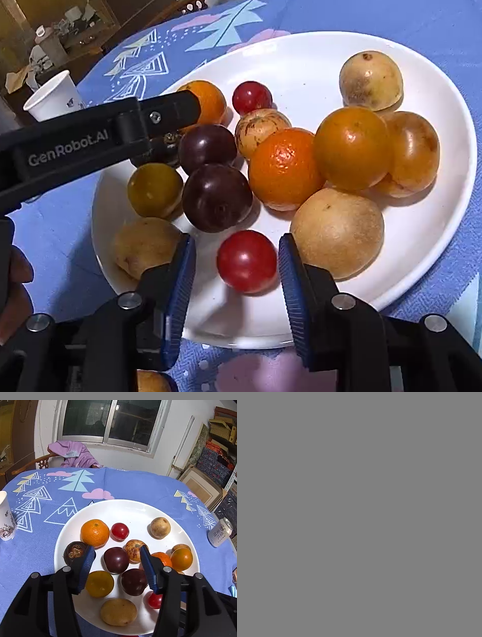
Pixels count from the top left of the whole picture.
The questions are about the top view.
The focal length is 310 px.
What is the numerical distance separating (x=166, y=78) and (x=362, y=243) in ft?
1.08

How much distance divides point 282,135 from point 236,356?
0.381 feet

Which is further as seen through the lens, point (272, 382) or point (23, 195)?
point (272, 382)

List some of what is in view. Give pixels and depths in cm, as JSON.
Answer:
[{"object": "red tomato", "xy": [246, 260], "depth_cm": 14.1}]

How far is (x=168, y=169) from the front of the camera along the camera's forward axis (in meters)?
0.20

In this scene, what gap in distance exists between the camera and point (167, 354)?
71mm

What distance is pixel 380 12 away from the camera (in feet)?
0.94

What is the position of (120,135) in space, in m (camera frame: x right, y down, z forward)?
(-0.039, -0.019, 0.094)

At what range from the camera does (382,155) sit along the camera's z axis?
0.12 m

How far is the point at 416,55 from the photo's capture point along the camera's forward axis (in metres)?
0.18

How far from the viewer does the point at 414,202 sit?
14.9 cm

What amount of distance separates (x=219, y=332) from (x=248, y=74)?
22.3cm

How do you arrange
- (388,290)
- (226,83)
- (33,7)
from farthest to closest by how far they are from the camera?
(33,7) > (226,83) > (388,290)

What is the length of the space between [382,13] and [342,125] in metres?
0.26

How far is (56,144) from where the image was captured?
0.08 metres

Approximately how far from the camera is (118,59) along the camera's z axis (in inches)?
19.04

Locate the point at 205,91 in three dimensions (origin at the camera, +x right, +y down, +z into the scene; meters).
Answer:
(-0.027, -0.080, 0.230)

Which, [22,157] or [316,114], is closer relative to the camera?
[22,157]
